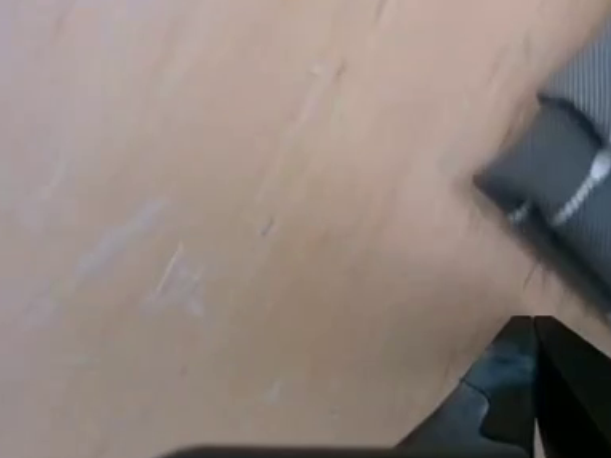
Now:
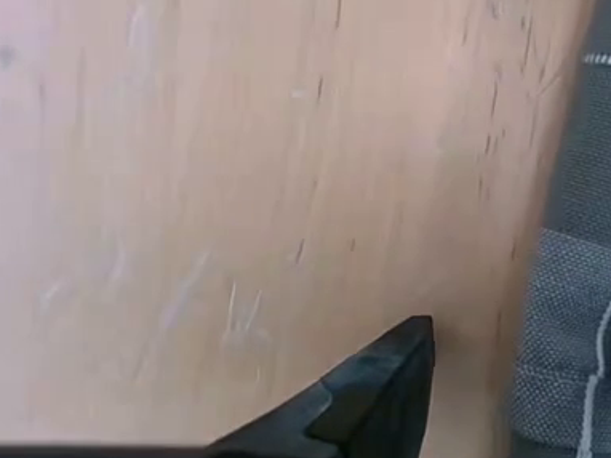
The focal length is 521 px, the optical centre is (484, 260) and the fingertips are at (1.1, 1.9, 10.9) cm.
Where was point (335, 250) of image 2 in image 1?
[310, 229]
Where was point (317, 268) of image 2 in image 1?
[285, 238]
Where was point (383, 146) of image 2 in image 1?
[387, 140]
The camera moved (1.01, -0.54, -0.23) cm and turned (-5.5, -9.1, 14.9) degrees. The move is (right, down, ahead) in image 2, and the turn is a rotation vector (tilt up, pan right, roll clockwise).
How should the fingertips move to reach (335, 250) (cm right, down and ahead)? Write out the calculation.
Match in image 1: (310, 229)
Lens distortion: small
With the camera's turn undone = (310, 229) rotated by (5.5, 9.1, -14.9) degrees = (388, 215)
Shift in x = 388 - 335 = 53 px
Pixels from centre = 388 - 484 = -96 px
Depth = (focal length * move right - pixels from centre * move ahead) / shift = (521 * 1.01 - (-96) * (-0.23)) / 53 = (526.21 - 22.08) / 53 = 504.13 / 53 = 9.5 cm
Right of the camera = (x - centre x) * depth / focal length = (335 - 484) * 9.5 / 521 = -2.7 cm
Down from the camera = (y - centre y) * depth / focal length = (250 - 260) * 9.5 / 521 = -0.2 cm
From the fingertips = (right, down, depth) - fingertips = (-2.7, -0.2, 9.5) - (1.1, 1.9, 10.9) = (-3.8, -2.1, -1.4) cm
If I closed now, would that point be between the fingertips? no
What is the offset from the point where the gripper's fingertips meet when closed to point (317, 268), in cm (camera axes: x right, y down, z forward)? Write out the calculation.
Match in image 1: (285, 238)
Lens distortion: small
With the camera's turn undone = (285, 238) rotated by (5.5, 9.1, -14.9) degrees = (368, 230)
Shift in x = 368 - 317 = 51 px
Pixels from centre = 368 - 484 = -116 px
Depth = (focal length * move right - pixels from centre * move ahead) / shift = (521 * 1.01 - (-116) * (-0.23)) / 51 = (526.21 - 26.68) / 51 = 499.53 / 51 = 9.8 cm
Right of the camera = (x - centre x) * depth / focal length = (317 - 484) * 9.8 / 521 = -3.1 cm
Down from the camera = (y - centre y) * depth / focal length = (268 - 260) * 9.8 / 521 = 0.2 cm
From the fingertips = (right, down, depth) - fingertips = (-3.1, 0.2, 9.8) - (1.1, 1.9, 10.9) = (-4.2, -1.7, -1.1) cm
If I closed now, would that point be between the fingertips? no
